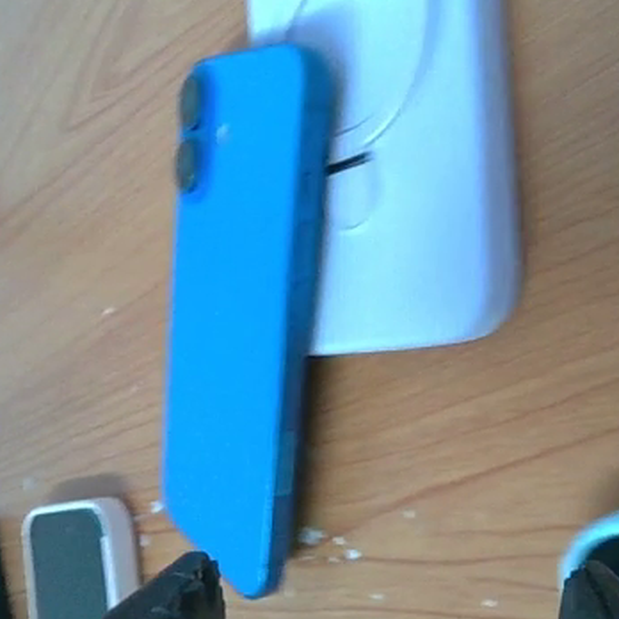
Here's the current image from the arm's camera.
Operator: In the wrist camera image, does the blue phone @ x=257, y=109 need to be moved right or left to be at the phone case @ x=399, y=2?
Robot: Right.
Operator: Which way in the image, up or down, should the robot move the phone case @ x=399, y=2 to put it at the blue phone @ x=257, y=109?
Robot: Down.
Operator: Does a 56 mm forward stroke of the gripper carry the fingertips past the phone case @ x=399, y=2?
Robot: No.
